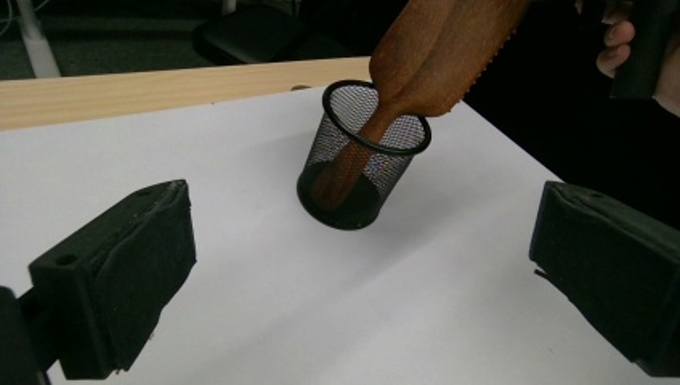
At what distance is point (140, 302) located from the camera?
6.7 cm

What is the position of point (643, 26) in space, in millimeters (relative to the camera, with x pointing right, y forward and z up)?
(203, 232, 111)

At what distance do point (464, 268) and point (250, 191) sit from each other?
208mm

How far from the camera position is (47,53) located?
1218 millimetres

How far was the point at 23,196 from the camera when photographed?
0.785 ft

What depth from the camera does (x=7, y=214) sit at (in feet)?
0.75

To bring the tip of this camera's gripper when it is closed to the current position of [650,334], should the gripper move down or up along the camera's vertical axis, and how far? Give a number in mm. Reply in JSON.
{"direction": "down", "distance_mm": 23}

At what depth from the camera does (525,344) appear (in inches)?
11.39

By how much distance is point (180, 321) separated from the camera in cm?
21.7

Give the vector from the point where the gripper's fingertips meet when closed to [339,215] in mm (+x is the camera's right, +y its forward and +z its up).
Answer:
(-11, 188, -18)

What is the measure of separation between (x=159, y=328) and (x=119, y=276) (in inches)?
7.12

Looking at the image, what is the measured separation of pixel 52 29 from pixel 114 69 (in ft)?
1.08

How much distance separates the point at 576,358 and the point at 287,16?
3.801 ft

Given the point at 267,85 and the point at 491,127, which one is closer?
the point at 267,85

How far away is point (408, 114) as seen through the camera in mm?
286

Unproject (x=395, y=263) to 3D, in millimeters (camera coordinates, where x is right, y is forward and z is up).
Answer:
(48, 303, -62)

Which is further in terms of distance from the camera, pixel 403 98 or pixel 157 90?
pixel 157 90

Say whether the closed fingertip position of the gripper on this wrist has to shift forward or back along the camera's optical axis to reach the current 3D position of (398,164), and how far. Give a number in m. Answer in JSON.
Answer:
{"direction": "forward", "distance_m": 0.148}

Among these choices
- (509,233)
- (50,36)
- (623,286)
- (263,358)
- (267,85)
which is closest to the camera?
(623,286)

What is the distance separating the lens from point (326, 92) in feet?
0.88

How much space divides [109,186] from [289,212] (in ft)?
0.46

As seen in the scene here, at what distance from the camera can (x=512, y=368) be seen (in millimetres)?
270

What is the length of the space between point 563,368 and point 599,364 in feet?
0.14

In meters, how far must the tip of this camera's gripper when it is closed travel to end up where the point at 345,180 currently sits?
0.16

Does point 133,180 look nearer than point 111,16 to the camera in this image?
Yes

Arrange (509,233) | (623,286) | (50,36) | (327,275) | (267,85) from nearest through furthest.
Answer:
(623,286) → (327,275) → (509,233) → (267,85) → (50,36)

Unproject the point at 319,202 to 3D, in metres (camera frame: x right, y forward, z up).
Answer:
(-0.017, 0.300, -0.009)
